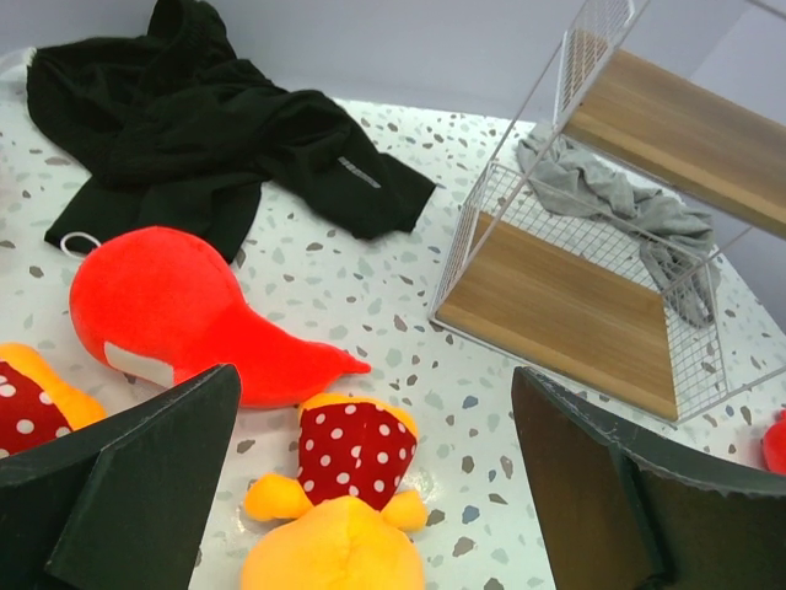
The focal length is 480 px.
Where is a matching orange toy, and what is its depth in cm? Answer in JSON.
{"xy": [345, 541], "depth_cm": 28.1}
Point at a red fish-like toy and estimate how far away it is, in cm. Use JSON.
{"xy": [162, 312], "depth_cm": 31.9}
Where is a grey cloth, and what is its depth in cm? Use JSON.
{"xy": [569, 169], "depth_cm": 69.3}
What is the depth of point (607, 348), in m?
0.547
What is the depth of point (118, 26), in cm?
55.2
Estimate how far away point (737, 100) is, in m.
0.802
